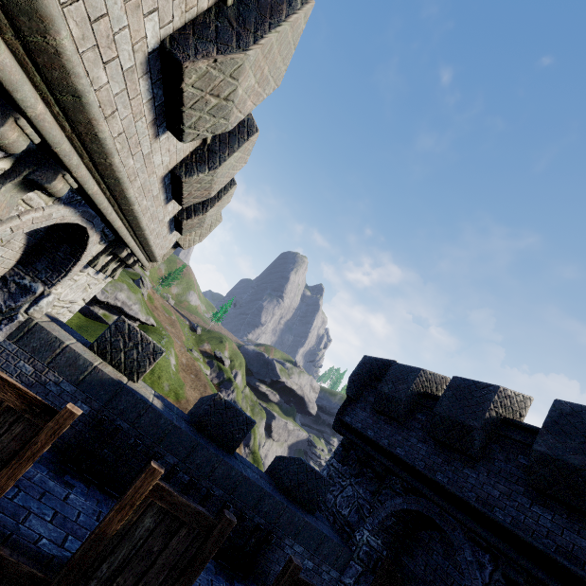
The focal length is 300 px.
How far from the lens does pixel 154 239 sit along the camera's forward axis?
25.5ft

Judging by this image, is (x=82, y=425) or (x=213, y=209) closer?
(x=82, y=425)

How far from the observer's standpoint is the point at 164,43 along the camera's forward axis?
2.72 meters

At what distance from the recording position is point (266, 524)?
7.33 meters

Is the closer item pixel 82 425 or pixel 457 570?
pixel 82 425

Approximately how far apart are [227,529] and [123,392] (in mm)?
4310

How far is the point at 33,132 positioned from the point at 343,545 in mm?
10273

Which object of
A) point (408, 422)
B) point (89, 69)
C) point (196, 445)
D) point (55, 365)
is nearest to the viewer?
point (89, 69)

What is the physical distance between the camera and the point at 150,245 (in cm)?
766

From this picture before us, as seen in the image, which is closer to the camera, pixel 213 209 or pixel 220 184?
pixel 220 184

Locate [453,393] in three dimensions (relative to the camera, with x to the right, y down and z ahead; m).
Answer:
(4.34, 2.70, 8.18)

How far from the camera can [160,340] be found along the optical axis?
45258 mm

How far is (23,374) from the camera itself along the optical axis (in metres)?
5.92

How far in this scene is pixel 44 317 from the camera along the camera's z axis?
653 cm

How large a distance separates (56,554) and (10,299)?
4.91 metres

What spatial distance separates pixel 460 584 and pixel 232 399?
53.7 meters

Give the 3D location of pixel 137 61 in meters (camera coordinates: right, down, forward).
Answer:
(-1.37, -2.05, 2.67)

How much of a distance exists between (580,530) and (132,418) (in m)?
8.48

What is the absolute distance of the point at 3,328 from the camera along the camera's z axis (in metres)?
5.84

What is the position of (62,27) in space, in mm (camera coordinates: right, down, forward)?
(-1432, -1651, 1877)

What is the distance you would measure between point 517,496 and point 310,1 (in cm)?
883

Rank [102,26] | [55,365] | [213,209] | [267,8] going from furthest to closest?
[213,209], [55,365], [267,8], [102,26]

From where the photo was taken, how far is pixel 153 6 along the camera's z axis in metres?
2.37
